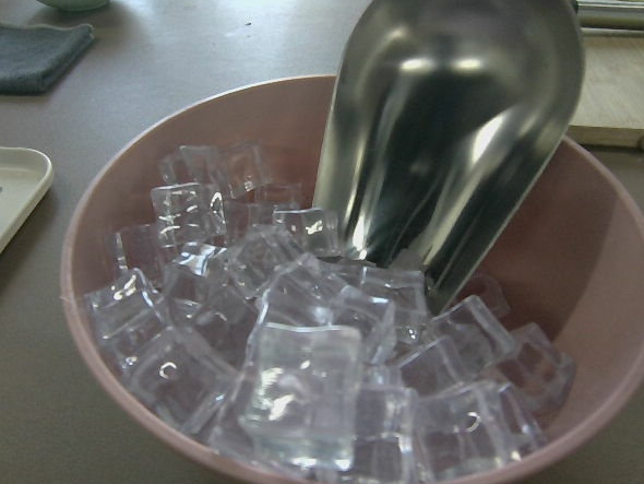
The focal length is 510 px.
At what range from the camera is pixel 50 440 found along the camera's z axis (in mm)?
217

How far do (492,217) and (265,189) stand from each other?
0.111 metres

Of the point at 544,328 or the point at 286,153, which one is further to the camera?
the point at 286,153

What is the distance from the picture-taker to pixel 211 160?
23.4 cm

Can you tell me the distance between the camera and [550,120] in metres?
0.187

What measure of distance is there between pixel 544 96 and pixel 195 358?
15.4 centimetres

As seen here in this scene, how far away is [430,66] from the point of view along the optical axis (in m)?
0.200

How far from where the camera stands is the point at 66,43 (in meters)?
0.481

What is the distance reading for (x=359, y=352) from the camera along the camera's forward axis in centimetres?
15.6

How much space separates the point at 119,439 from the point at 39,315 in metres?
0.090

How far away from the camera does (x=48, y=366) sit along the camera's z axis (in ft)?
0.796

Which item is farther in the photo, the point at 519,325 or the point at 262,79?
the point at 262,79

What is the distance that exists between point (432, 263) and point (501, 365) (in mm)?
48

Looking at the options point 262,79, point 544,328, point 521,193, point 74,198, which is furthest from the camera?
point 262,79

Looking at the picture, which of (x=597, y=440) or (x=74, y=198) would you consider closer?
(x=597, y=440)

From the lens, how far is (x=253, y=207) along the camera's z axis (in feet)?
0.785

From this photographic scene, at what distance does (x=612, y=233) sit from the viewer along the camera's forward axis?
0.196 meters

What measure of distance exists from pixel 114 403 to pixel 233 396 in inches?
4.46

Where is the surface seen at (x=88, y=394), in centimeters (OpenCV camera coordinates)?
(-10.7, 7.0, 23.2)

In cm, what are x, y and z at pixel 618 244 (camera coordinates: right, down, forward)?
(11.1, 0.1, 19.2)

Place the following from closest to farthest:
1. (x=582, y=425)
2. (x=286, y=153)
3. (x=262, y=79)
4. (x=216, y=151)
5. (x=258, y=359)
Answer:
(x=582, y=425) < (x=258, y=359) < (x=216, y=151) < (x=286, y=153) < (x=262, y=79)

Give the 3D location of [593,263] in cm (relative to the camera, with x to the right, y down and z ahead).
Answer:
(10.7, 0.9, 20.1)

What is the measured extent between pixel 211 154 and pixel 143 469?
0.138 m
